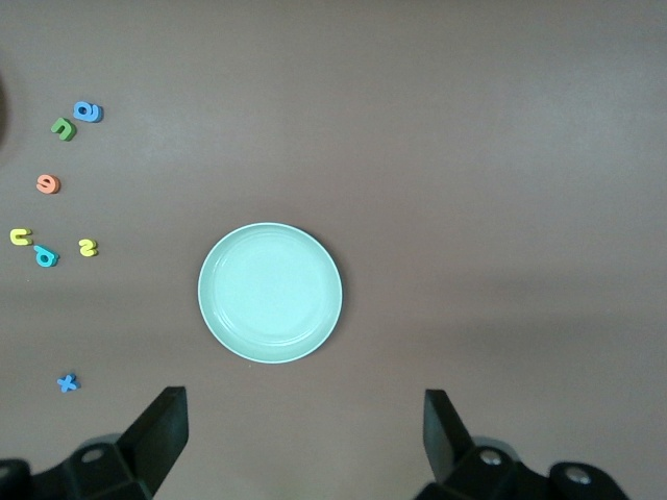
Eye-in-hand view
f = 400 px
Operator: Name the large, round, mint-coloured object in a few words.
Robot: a plate
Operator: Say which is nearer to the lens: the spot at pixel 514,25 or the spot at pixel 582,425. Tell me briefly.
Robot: The spot at pixel 514,25, it seems.
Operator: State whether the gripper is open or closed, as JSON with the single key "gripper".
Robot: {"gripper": "open"}
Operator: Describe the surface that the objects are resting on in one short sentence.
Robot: The objects are on a plain, smooth grey-brown surface.
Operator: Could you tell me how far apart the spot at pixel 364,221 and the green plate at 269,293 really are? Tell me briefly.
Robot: ~16.9 cm
